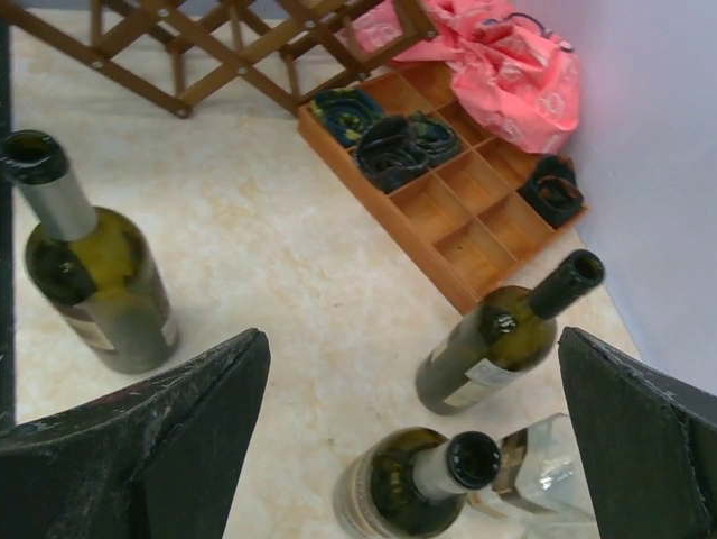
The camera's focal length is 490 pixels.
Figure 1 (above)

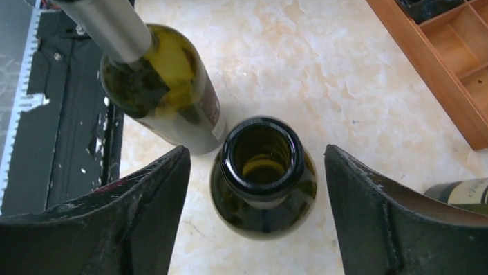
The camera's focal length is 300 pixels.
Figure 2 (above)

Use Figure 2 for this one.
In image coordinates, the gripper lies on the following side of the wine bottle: right.
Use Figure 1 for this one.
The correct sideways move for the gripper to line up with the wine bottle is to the left.
